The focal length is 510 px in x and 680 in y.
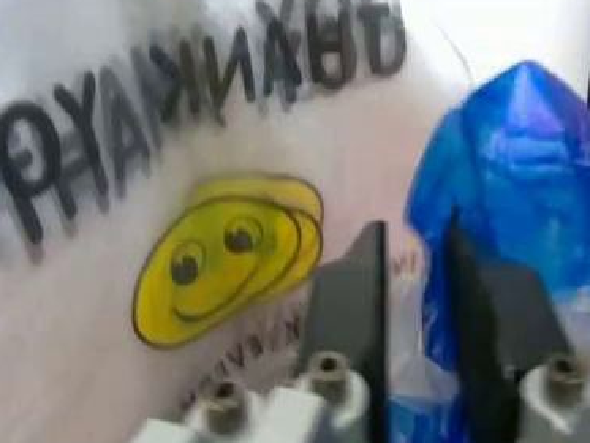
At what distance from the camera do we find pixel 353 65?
11.57 inches

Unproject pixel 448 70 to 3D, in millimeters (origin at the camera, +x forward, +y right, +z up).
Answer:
(306, 94, 69)

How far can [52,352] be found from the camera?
248 mm

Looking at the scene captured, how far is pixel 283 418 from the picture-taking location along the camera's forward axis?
0.08 metres

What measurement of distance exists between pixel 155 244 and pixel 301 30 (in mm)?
116

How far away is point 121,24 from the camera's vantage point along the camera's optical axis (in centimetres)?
25.7

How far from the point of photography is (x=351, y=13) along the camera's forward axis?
284mm

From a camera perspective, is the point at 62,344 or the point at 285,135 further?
the point at 285,135

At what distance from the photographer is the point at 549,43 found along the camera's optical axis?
1.704ft

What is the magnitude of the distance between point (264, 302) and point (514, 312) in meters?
0.25

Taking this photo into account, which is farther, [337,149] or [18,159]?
[337,149]

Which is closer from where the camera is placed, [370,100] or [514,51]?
[370,100]

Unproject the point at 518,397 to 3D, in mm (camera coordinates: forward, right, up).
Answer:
(87, 40, -24)

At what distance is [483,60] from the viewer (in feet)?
1.51

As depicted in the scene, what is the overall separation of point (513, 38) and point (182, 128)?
34.8cm

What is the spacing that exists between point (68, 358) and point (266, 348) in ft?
0.43

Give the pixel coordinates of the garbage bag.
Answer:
[533, 176]

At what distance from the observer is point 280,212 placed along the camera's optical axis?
0.32 m
